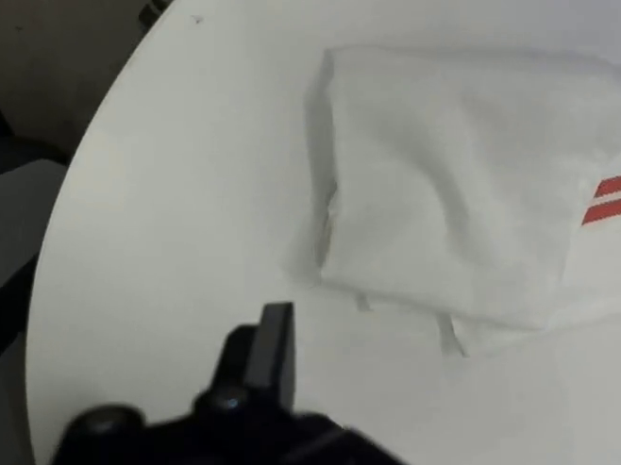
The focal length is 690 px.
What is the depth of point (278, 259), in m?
0.441
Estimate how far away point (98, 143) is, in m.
0.422
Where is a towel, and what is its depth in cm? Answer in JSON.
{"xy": [482, 134], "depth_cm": 39.0}
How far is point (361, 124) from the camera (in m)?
0.391
